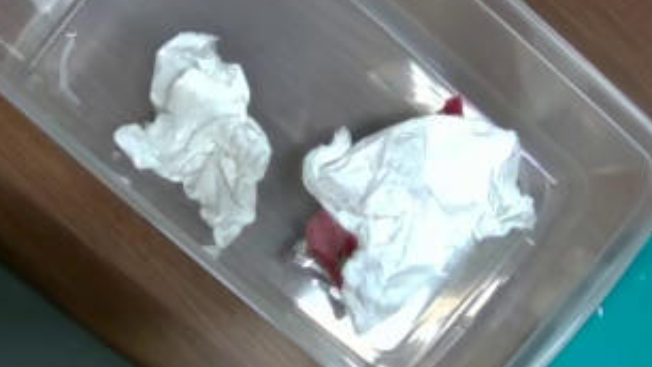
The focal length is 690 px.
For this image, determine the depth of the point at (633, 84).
About 459 mm.
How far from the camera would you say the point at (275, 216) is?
About 417 mm.
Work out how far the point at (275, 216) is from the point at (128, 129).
About 101 mm.
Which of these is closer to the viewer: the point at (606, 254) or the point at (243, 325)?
The point at (606, 254).
